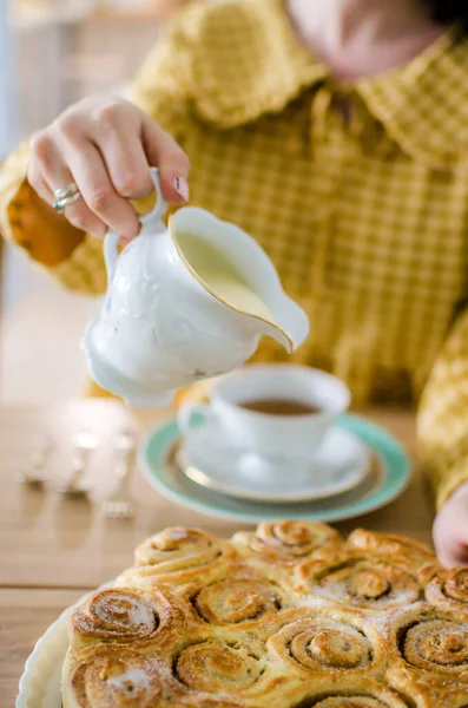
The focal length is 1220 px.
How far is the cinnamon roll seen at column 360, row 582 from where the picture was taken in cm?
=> 66.3
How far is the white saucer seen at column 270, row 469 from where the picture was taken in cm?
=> 82.6
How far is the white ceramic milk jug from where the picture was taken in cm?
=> 64.5
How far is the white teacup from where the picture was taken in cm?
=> 81.0
